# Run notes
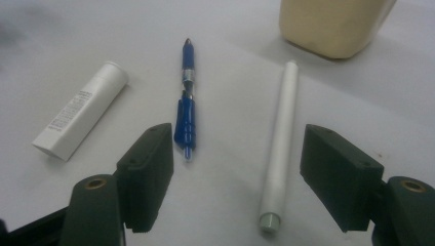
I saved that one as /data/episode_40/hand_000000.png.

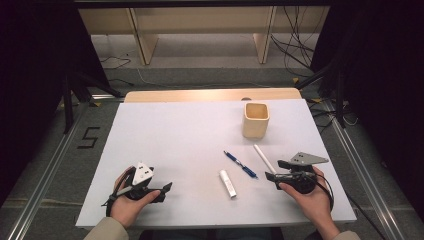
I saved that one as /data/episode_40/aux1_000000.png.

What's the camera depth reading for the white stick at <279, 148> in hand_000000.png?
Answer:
6in
